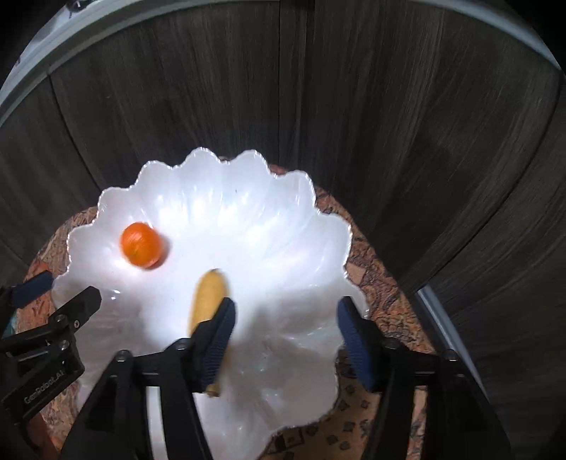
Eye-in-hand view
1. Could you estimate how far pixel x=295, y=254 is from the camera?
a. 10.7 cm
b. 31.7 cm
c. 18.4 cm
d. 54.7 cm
c. 18.4 cm
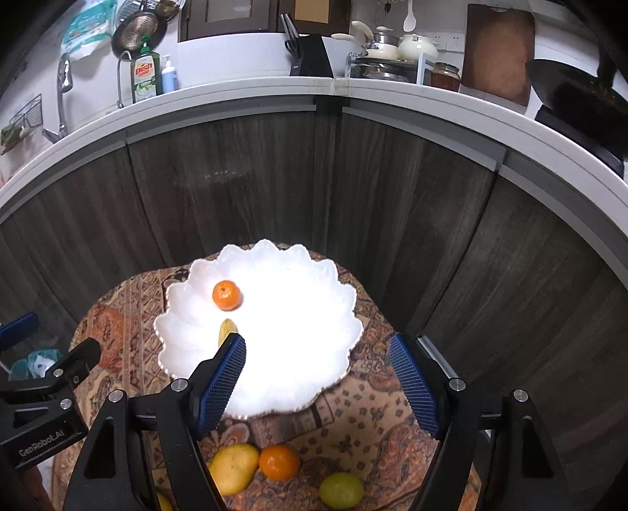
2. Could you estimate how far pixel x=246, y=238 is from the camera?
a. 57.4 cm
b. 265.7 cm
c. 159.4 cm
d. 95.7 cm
a. 57.4 cm
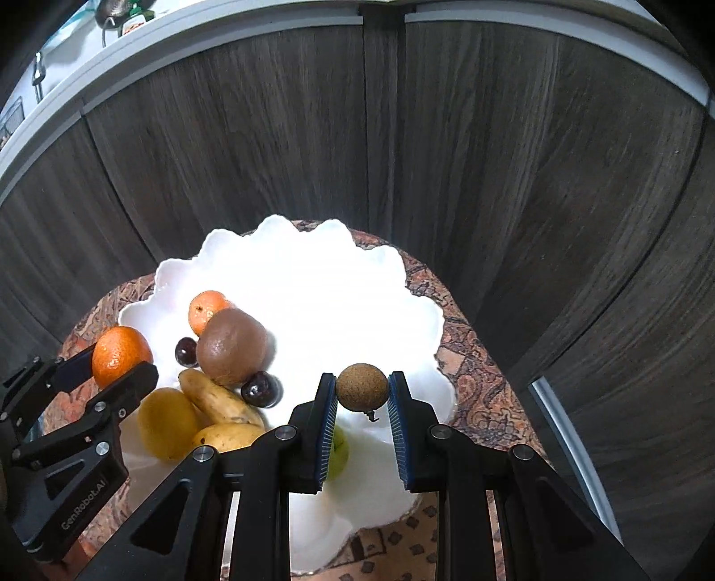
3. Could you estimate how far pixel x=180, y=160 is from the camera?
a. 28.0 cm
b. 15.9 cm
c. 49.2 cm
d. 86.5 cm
a. 28.0 cm
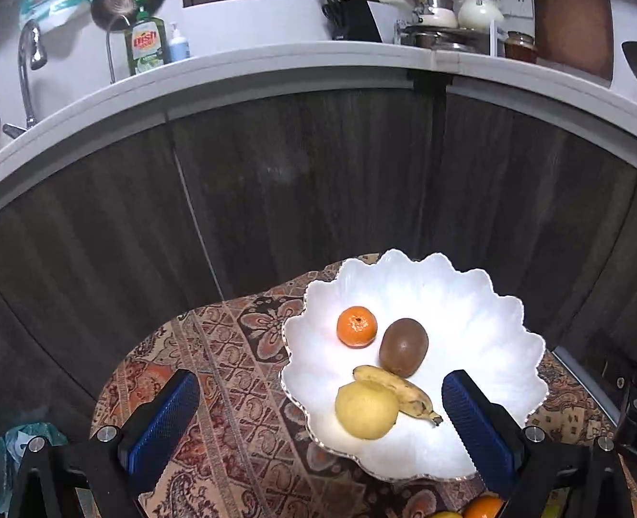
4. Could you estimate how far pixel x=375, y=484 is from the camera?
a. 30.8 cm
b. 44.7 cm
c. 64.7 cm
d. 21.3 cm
d. 21.3 cm
